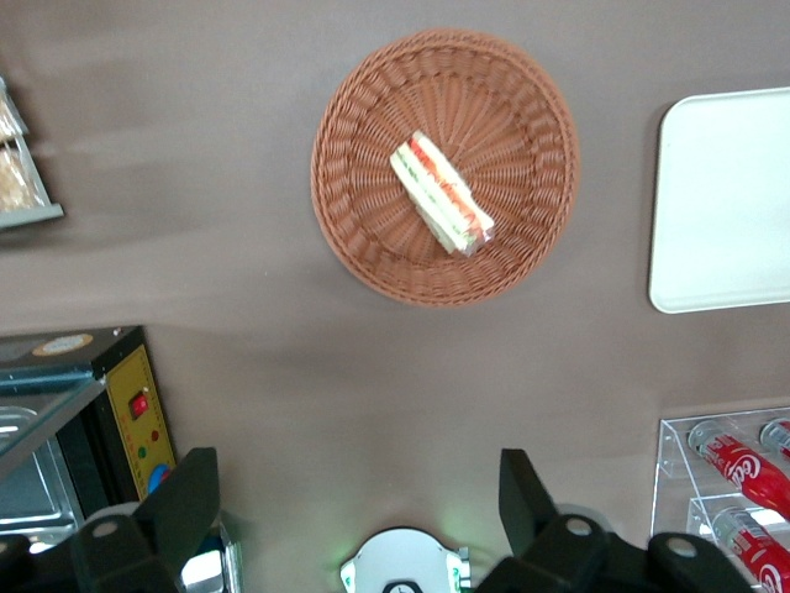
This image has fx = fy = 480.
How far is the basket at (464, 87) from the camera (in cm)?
50.6
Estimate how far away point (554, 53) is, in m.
0.54
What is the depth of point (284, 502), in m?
0.71
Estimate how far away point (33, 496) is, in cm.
51.7
